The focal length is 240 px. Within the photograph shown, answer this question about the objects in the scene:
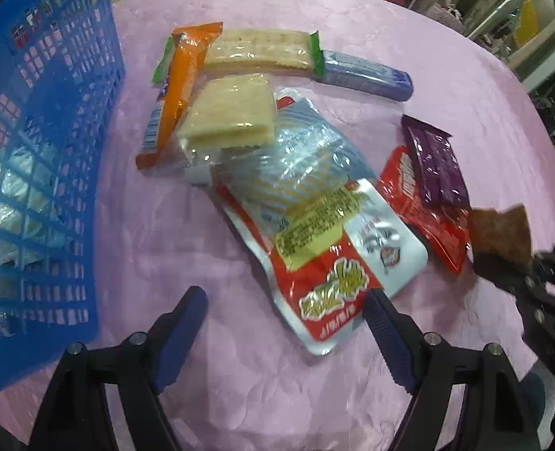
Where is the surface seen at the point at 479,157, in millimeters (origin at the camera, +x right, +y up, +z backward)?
(182, 61, -157)

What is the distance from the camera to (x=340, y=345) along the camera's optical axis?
0.106 meters

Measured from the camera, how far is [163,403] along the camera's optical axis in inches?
3.38

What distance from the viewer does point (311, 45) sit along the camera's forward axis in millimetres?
141

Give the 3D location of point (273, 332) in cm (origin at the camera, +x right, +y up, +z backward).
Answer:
(-0.2, -4.9, -10.4)

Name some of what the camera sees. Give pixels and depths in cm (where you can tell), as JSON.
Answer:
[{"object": "square cracker pack", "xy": [233, 112]}, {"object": "violet bar", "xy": [363, 75], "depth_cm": 13.7}, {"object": "long cracker pack", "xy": [260, 51], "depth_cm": 13.1}, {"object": "blue basket", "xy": [43, 156]}, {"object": "red-and-white pouch", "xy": [336, 267], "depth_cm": 10.2}, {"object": "orange packet", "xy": [181, 89]}]

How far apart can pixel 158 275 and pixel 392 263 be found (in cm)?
11.0

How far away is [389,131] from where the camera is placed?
14.4cm

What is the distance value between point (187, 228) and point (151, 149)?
0.046 meters

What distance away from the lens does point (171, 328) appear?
0.075 metres

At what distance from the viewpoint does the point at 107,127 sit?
118 millimetres

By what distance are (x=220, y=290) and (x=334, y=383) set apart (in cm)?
7.3

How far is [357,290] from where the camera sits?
101mm

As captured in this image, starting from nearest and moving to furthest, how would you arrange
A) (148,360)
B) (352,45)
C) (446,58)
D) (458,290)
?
(148,360)
(458,290)
(352,45)
(446,58)

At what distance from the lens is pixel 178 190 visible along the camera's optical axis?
0.115 metres

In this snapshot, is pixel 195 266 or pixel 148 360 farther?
pixel 195 266

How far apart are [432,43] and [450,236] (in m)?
0.290

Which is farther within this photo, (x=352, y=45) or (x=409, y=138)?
(x=352, y=45)
